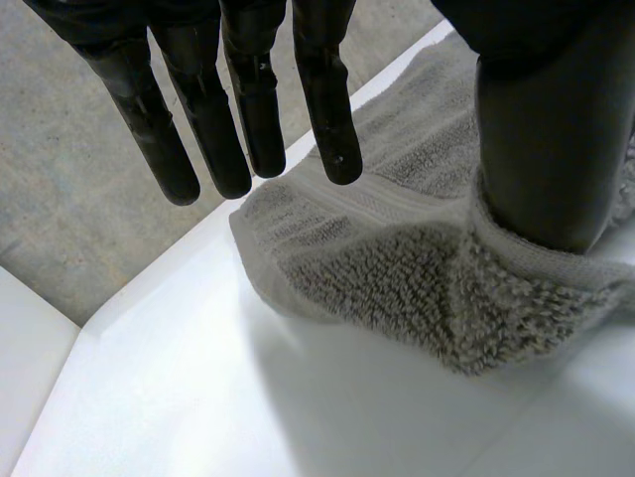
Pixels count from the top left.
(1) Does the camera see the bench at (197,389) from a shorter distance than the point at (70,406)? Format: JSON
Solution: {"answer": true}
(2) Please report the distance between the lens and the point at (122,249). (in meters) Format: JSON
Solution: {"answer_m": 0.57}
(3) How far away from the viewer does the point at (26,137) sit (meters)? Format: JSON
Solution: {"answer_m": 0.50}
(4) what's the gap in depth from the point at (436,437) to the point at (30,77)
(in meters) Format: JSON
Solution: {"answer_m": 0.37}
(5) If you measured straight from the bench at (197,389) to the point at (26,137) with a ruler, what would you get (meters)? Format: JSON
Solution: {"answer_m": 0.47}
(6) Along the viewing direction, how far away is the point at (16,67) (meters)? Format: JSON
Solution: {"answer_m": 0.48}
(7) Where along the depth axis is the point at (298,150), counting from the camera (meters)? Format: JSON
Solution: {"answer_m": 0.57}
